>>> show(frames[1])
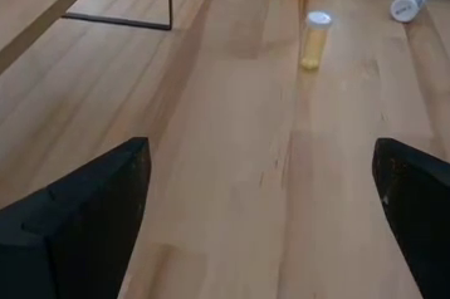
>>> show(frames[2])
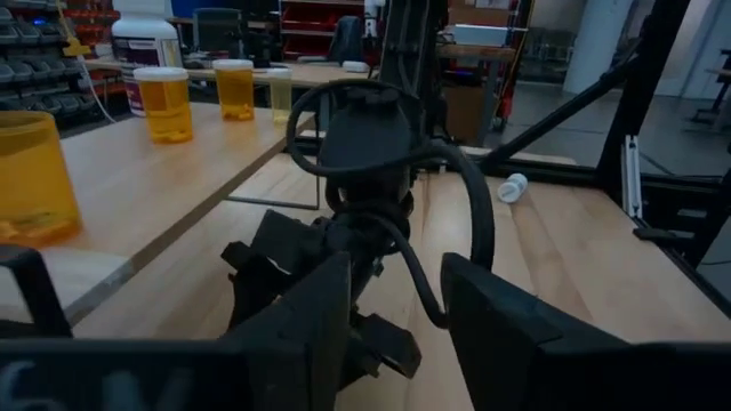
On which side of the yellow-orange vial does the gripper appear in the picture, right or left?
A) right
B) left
A) right
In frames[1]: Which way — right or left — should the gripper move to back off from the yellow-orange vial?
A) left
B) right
A) left
